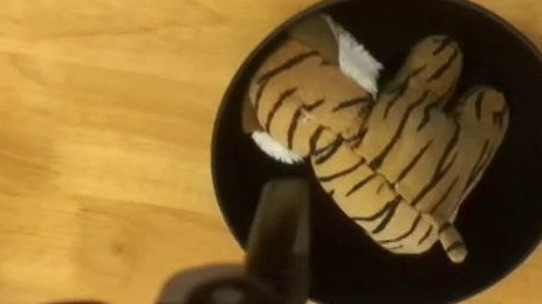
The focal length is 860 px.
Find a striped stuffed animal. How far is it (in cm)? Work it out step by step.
Position in the image: (412, 151)
Edge pixels: (285, 36), (472, 188)
Size in the image = √((472 − 285)² + (188 − 36)²) = 241 px
Physical size ≈ 11.1 cm
Depth = focal length × physical size ÷ size in the image = 860 × 11.1 ÷ 241 = 39.6 cm
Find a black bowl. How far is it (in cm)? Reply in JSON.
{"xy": [527, 163], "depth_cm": 44.2}
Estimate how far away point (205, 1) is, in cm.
44.2
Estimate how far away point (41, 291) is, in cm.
50.4
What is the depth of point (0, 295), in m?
0.504
